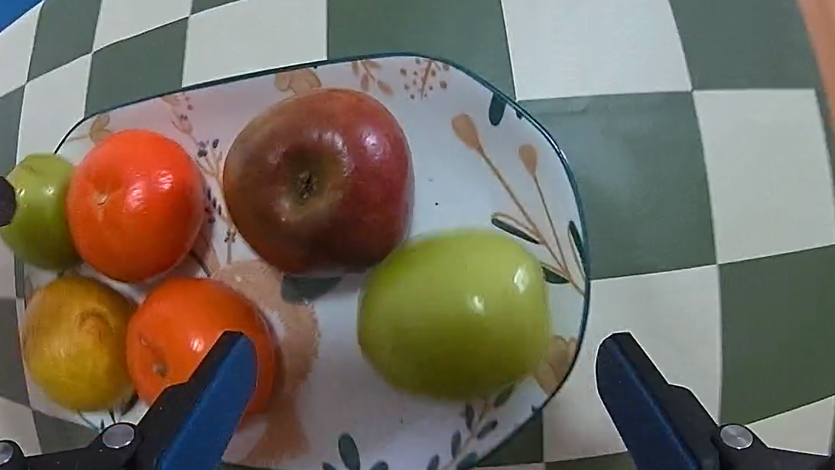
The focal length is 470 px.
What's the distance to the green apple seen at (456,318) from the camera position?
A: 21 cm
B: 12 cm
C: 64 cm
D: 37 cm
B
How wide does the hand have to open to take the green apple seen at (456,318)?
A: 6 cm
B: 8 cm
A
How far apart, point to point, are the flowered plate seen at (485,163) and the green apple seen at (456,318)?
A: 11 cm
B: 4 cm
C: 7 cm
C
